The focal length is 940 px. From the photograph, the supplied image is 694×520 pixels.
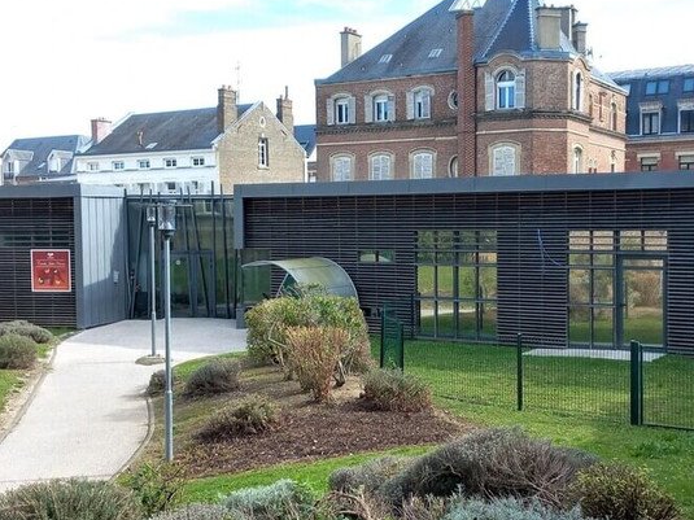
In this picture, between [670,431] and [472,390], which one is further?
[472,390]

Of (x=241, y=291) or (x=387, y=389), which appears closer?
(x=387, y=389)

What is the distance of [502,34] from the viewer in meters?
41.5

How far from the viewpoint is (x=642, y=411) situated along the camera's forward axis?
1273 cm

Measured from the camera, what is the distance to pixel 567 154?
4035 cm

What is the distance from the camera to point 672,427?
40.6ft

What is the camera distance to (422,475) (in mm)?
7895

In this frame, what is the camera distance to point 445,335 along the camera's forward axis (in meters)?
22.9

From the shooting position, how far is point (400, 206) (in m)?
23.4

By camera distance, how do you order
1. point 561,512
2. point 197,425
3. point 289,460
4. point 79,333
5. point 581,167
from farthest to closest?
point 581,167
point 79,333
point 197,425
point 289,460
point 561,512

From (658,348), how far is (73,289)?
1584cm

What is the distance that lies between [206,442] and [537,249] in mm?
10945

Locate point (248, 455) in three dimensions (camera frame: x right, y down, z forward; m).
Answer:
(-1.23, 2.45, 11.85)

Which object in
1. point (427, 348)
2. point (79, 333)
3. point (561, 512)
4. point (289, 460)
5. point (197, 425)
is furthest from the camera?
point (79, 333)

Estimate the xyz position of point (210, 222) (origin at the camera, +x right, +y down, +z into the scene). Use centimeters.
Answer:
(-408, -113, 2865)

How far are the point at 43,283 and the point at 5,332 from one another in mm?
3271

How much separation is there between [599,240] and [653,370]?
3924 mm

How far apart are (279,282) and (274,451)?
13.8 meters

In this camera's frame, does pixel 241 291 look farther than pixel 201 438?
Yes

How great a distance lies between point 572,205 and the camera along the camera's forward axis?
20793 mm

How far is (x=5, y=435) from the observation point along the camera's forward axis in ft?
47.3

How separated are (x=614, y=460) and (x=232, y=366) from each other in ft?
28.2

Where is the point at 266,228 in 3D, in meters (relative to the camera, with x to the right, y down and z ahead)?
(-2.18, -0.85, 25.83)
